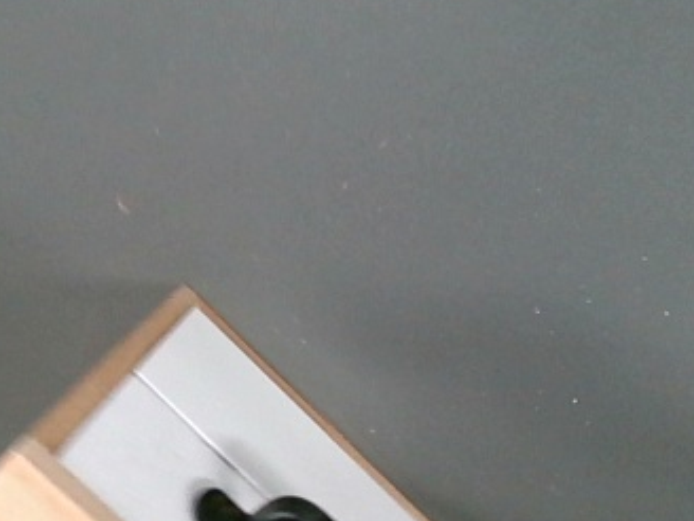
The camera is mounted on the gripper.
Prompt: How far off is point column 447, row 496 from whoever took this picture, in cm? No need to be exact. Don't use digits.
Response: forty-six centimetres

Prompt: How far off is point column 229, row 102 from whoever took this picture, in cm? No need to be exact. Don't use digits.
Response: forty-three centimetres

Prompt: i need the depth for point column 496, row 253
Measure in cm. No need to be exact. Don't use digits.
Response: forty-three centimetres

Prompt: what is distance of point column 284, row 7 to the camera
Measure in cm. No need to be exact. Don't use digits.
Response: forty-two centimetres

